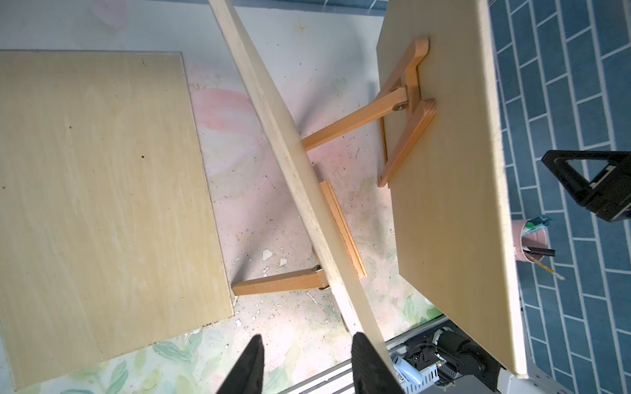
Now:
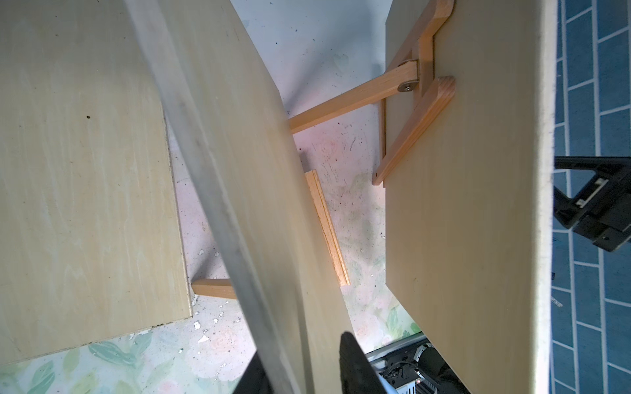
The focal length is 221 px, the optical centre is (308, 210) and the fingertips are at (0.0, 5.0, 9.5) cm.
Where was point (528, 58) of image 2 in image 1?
[478, 91]
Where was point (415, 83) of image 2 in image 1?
[406, 103]
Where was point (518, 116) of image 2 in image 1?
[477, 128]
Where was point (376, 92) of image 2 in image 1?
[375, 113]
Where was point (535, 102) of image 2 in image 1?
[487, 119]
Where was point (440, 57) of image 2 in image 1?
[423, 83]
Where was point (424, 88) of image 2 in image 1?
[413, 107]
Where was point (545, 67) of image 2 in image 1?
[488, 97]
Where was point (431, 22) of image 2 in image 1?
[413, 59]
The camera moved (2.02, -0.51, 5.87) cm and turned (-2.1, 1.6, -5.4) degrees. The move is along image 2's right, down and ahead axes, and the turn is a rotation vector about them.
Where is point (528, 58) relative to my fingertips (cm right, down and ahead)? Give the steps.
Same point in image 1: (478, 91)
Lens distortion: small
Corrected for the turn = (478, 91) rotated by (2.1, -1.6, 5.4) degrees = (482, 99)
Shift in x = 482 - 528 = -46 px
Pixels from centre = 482 - 308 = 174 px
Depth = (focal length · move right - pixels from centre · move ahead) / shift = (221 · 2.02 - 174 · 5.87) / (-46) = (446.42 - 1021.38) / (-46) = -574.96 / (-46) = 12.5 cm
Right of the camera ≈ 12.5 cm
Down from the camera ≈ -8.1 cm
Offset = (right, down, depth) - fingertips = (12.5, -8.1, 12.5) - (0.0, 5.0, 9.5) = (12.5, -13.1, 3.0) cm
Between the fingers? no
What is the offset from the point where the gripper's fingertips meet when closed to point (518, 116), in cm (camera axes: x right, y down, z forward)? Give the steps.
Same point in image 1: (477, 128)
Lens distortion: small
Corrected for the turn = (477, 128) rotated by (2.1, -1.6, 5.4) degrees = (477, 136)
Shift in x = 477 - 518 = -41 px
Pixels from centre = 477 - 308 = 169 px
Depth = (focal length · move right - pixels from centre · move ahead) / shift = (221 · 2.02 - 169 · 5.87) / (-41) = (446.42 - 992.03) / (-41) = -545.61 / (-41) = 13.3 cm
Right of the camera ≈ 12.7 cm
Down from the camera ≈ -5.4 cm
Offset = (right, down, depth) - fingertips = (12.7, -5.4, 13.3) - (0.0, 5.0, 9.5) = (12.7, -10.4, 3.8) cm
Between the fingers? no
